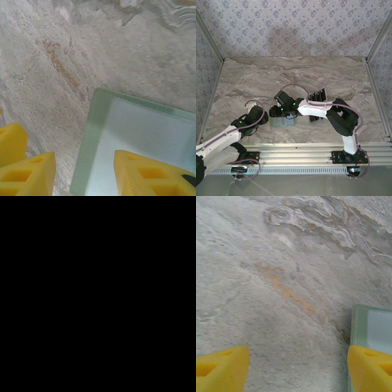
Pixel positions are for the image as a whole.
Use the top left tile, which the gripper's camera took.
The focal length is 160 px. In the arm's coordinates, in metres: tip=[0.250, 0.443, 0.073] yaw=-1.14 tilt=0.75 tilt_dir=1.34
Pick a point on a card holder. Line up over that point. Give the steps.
Card holder: at (135, 126)
Going straight down, the gripper lands at: (121, 138)
Error right in the picture ~ 0.013 m
Error up in the picture ~ 0.011 m
Picture right, in the arm's axes = (cos(yaw), sin(yaw)) = (cos(-1.14), sin(-1.14)) = (0.418, -0.909)
Picture up, in the arm's axes = (-sin(yaw), cos(yaw)) = (0.909, 0.418)
Move = error right * picture right + error up * picture up = 0.013 * (0.418, -0.909) + 0.011 * (0.909, 0.418) = (0.015, -0.007) m
Goal = tip + move = (0.250, 0.443) + (0.015, -0.007) = (0.265, 0.436) m
Length of the move = sqrt(0.015**2 + (-0.007)**2) = 0.017 m
Lined up before the move (within 0.02 m)? 0.017 < 0.02, so yes
